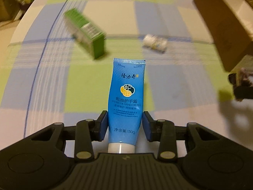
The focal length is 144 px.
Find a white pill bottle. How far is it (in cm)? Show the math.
Pixel: (155, 42)
Endpoints: (143, 39), (167, 46)
Apparent size = √((167 − 143)² + (46 − 39)²) = 25 px
Actual size ≈ 5.4 cm
Distance = focal length × actual size / apparent size = 144 × 5.4 / 25 = 31.1 cm
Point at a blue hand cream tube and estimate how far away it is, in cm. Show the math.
Pixel: (126, 99)
Endpoints: (107, 105), (143, 107)
Apparent size = √((143 − 107)² + (107 − 105)²) = 36 px
Actual size ≈ 4.0 cm
Distance = focal length × actual size / apparent size = 144 × 4.0 / 36 = 16.0 cm
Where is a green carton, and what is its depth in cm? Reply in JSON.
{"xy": [85, 31], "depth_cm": 24.2}
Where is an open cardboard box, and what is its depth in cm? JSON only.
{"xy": [231, 34], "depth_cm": 27.0}
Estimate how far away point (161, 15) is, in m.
0.38
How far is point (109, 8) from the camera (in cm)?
37.7
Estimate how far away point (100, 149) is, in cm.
19.0
